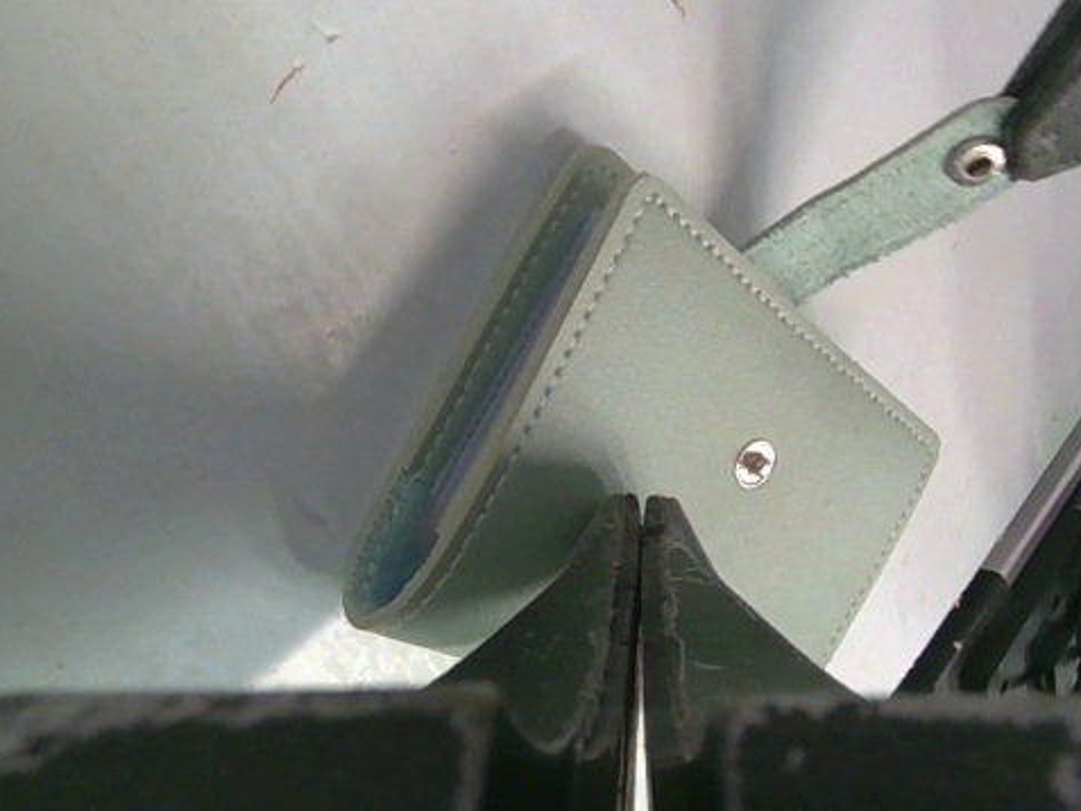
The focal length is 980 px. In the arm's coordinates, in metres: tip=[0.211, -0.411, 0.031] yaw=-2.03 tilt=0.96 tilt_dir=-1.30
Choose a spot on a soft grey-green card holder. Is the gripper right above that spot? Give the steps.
Soft grey-green card holder: pixel (642, 370)
Where the gripper would land: (546, 477)
Offset right in the image: about 0.001 m
Offset up in the image: about 0.022 m
Image right, in the arm's axes = (cos(yaw), sin(yaw)) = (cos(-2.03), sin(-2.03)) = (-0.443, -0.896)
Image up, in the arm's axes = (-sin(yaw), cos(yaw)) = (0.896, -0.443)
Move = offset right * image right + offset up * image up = 0.001 * (-0.443, -0.896) + 0.022 * (0.896, -0.443) = (0.019, -0.011) m
Target = tip + move = (0.211, -0.411) + (0.019, -0.011) = (0.230, -0.422) m
Distance to move = sqrt(0.019^2 + (-0.011)^2) = 0.022 m
Lined up (within 0.02 m)? 0.022 >= 0.02, so no
